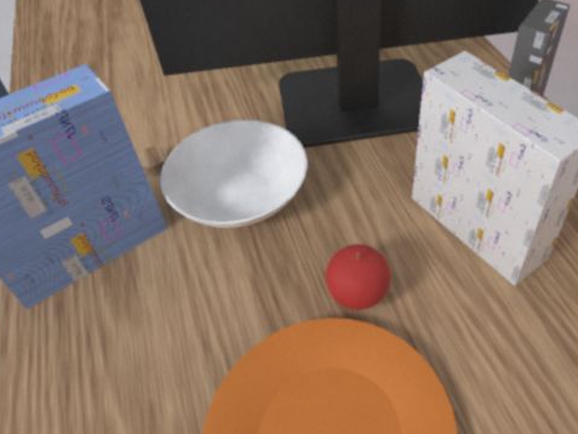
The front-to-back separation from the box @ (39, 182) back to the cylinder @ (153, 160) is 0.193 m.
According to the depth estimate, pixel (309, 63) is 0.890 m from the camera.
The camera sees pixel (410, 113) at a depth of 0.775 m.
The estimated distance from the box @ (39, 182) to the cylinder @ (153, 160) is 0.205 m.
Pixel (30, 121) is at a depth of 0.515 m.
